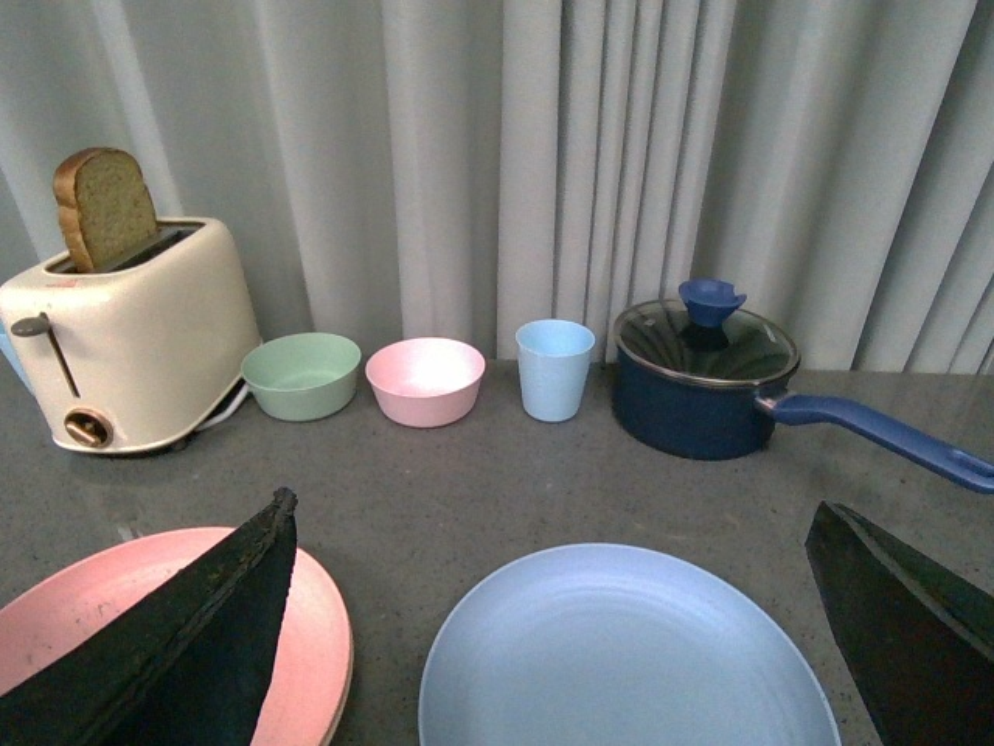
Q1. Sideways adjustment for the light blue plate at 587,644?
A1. Right by 4.8 centimeters.

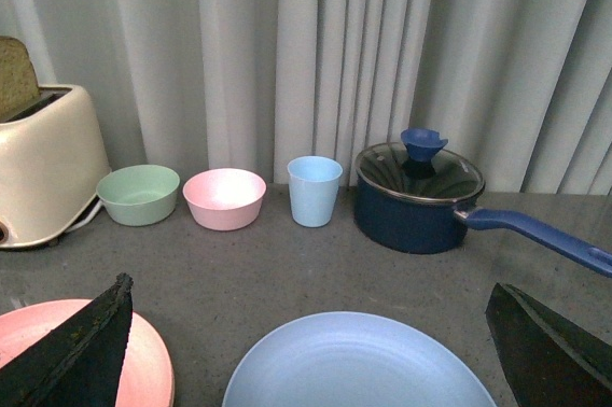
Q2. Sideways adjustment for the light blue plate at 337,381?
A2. Right by 5.1 centimeters.

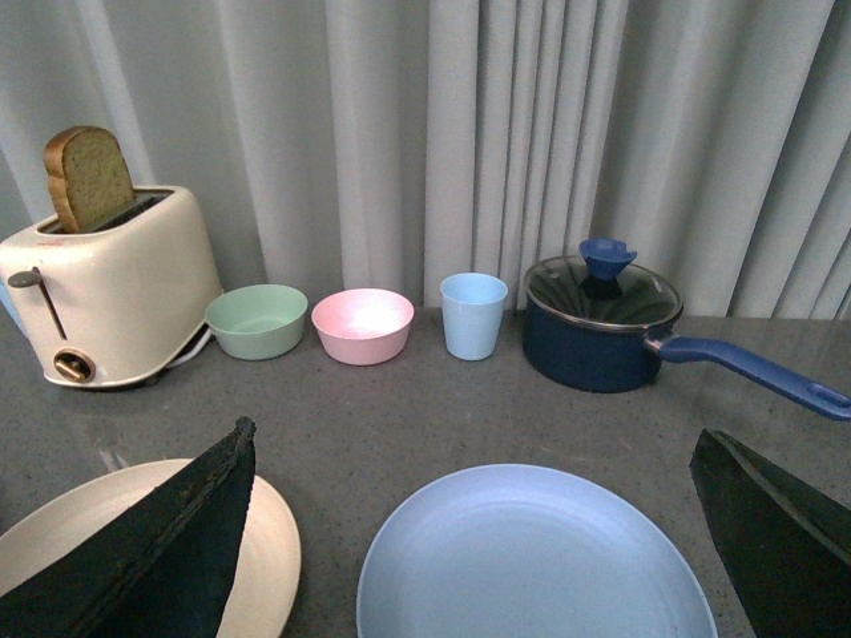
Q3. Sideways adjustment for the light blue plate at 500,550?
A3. Right by 4.6 centimeters.

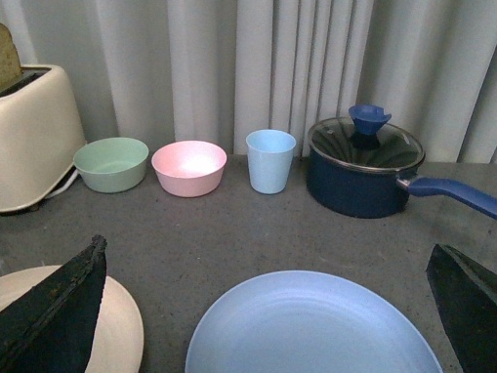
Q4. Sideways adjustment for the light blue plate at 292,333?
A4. Right by 5.1 centimeters.

